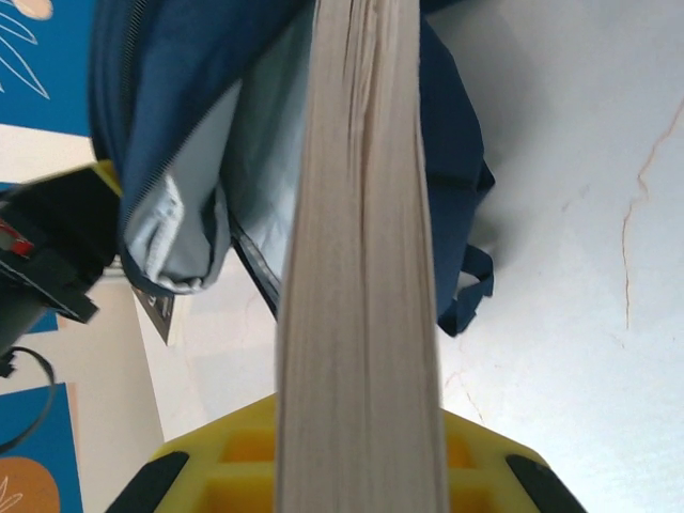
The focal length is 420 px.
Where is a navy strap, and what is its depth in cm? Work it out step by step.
Position in the image: (478, 264)
Edge pixels: (453, 335), (486, 253)
Span in the image = sqrt((486 - 453)^2 + (335 - 253)^2) = 88 px
Physical span ≈ 6.2 cm
Distance from the camera = focal length * physical span / span in the image = 420 * 6.2 / 88 = 29.6 cm
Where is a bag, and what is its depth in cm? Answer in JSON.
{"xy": [198, 80], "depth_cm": 18.7}
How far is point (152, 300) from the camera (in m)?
0.772
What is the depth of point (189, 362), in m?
0.685
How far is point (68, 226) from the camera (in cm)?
22.7
